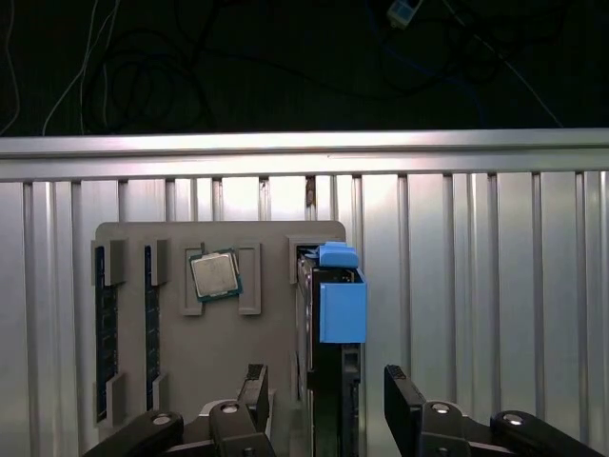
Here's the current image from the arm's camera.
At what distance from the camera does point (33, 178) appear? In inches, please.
I'd say 12.5 inches.
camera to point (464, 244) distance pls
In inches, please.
Maybe 12.9 inches.
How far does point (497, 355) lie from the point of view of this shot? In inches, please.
Its depth is about 12.9 inches.
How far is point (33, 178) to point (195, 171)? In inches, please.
5.4 inches
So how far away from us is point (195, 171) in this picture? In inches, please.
About 12.6 inches from the camera.
